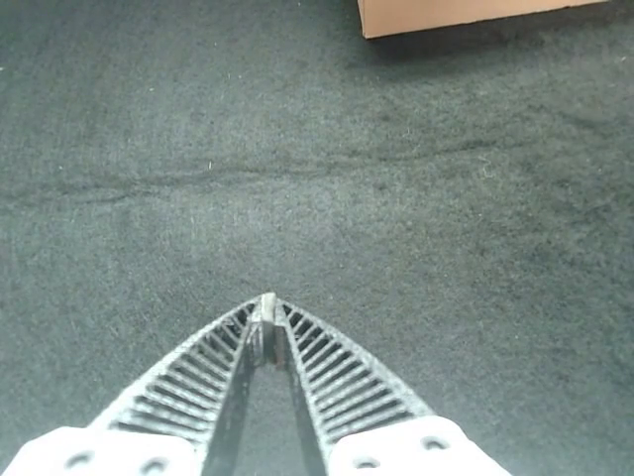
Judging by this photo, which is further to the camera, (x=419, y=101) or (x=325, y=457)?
(x=419, y=101)

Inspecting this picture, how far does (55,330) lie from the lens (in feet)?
0.679

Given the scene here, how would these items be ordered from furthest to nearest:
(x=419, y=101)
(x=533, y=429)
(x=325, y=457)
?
(x=419, y=101) > (x=533, y=429) > (x=325, y=457)

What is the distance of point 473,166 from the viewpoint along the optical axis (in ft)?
0.694

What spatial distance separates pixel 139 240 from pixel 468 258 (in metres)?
0.153

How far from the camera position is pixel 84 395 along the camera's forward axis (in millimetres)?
193

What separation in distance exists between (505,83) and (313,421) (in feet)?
0.673

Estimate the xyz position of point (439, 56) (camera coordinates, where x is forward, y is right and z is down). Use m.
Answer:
(0.240, 0.070, -0.092)

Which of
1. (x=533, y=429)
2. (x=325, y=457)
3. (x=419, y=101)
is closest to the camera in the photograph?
(x=325, y=457)

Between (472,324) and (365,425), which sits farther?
(472,324)

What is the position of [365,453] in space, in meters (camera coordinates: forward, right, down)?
(0.074, 0.009, 0.037)

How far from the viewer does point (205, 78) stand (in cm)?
25.6

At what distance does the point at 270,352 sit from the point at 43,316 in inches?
5.67

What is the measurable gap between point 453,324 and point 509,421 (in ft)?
0.128

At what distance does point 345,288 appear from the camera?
194mm

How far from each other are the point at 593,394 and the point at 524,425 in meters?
0.028

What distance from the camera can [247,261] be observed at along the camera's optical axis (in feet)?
0.674

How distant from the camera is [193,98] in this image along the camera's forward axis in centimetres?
25.1

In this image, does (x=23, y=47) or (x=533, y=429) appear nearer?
(x=533, y=429)

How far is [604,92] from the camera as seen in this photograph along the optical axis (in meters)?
0.219

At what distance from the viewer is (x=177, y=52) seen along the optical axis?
26.7 centimetres

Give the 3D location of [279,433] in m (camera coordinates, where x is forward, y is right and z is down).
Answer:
(0.175, -0.011, 0.079)

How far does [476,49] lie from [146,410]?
0.769 ft
